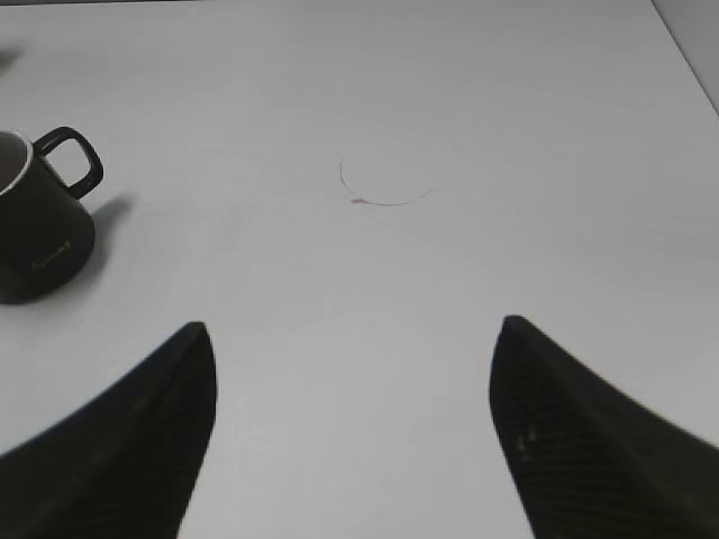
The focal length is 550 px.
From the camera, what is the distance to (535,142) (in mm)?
465

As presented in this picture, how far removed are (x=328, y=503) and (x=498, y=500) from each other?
3.58 inches

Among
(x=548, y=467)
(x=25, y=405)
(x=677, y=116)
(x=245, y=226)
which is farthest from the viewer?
(x=677, y=116)

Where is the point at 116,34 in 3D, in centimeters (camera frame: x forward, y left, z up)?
(59.4, 26.2, 23.0)

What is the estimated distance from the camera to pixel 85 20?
0.614 metres

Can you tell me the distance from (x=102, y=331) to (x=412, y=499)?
22.5cm

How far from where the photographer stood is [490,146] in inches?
18.27

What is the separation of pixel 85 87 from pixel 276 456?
41.5cm

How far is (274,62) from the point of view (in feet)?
1.809

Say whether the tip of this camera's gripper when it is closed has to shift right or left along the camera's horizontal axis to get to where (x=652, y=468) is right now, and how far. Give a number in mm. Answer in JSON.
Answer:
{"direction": "right", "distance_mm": 37}

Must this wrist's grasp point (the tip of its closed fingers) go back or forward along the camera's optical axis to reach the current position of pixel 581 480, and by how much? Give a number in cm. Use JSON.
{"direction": "back", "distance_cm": 4.0}

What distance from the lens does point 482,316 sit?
1.196ft

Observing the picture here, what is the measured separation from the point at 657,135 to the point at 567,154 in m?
0.080

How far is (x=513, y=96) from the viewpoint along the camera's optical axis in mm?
504

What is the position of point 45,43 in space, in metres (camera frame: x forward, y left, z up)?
(0.588, 0.335, 0.218)

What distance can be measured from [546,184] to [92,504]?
0.416m

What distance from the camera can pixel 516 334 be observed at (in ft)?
0.356

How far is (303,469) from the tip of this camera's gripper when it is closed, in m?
0.215

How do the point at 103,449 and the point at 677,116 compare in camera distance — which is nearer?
the point at 103,449

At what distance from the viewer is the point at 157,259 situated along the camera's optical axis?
0.403 m

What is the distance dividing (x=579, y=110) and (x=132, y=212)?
0.385 metres

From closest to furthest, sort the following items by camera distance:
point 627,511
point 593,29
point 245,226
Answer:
point 627,511, point 245,226, point 593,29

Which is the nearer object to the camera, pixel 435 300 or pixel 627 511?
pixel 627 511

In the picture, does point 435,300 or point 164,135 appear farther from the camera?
point 164,135

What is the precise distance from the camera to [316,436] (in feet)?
1.054

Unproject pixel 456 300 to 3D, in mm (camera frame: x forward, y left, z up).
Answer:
(372, -64, -35)

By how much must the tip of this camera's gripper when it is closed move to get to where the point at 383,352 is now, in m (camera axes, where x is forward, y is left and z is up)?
(0.230, -0.015, -0.040)
